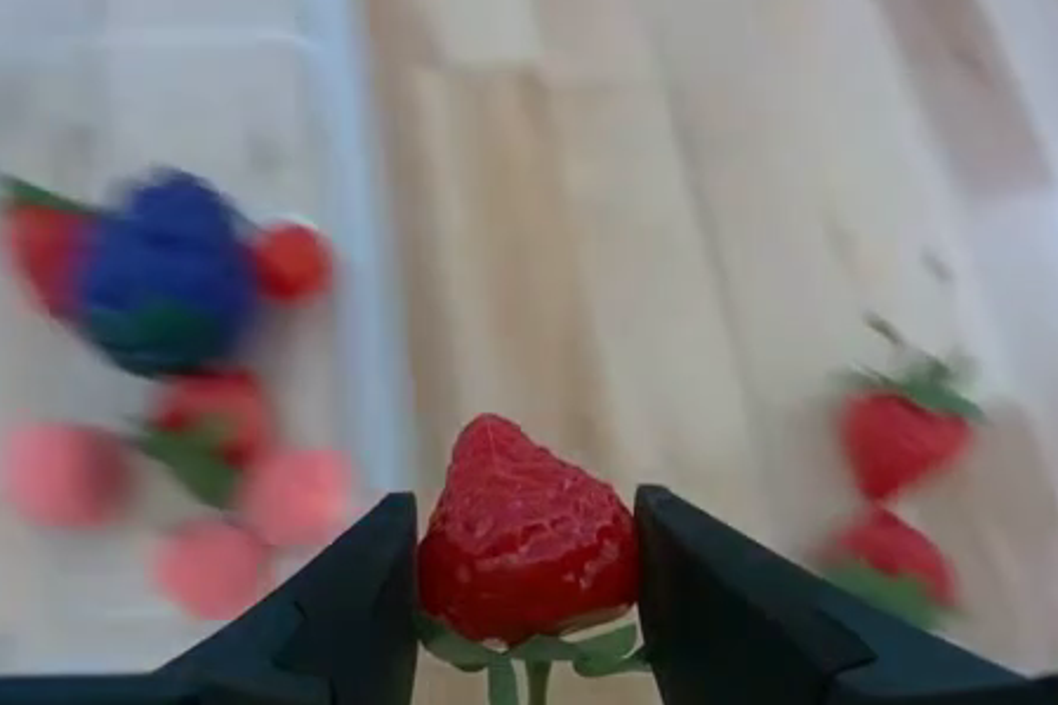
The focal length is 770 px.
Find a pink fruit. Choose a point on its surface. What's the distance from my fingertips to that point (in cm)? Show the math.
Where the fingertips would meet: at (524, 526), depth ≈ 11.0 cm
Pink fruit: at (213, 564), depth ≈ 19.7 cm
Ahead = object depth − fingertip depth = 19.7 − 11.0 = 8.7 cm
Right of the fingertips ≈ -7.2 cm
Down from the fingertips ≈ 2.5 cm
Straight-line distance = √(ahead² + right² + down²) = √(8.7² + (-7.2)² + 2.5²) = 11.6 cm
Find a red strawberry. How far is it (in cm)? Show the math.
Pixel: (531, 545)
Edge pixels: (434, 510), (637, 580)
Size in pixels = √((637 − 434)² + (580 − 510)²) = 215 px
True size ≈ 2.8 cm
Depth = focal length × true size ÷ size in pixels = 770 × 2.8 ÷ 215 = 10.0 cm
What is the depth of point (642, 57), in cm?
27.9
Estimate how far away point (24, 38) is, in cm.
27.1
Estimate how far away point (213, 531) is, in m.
0.198
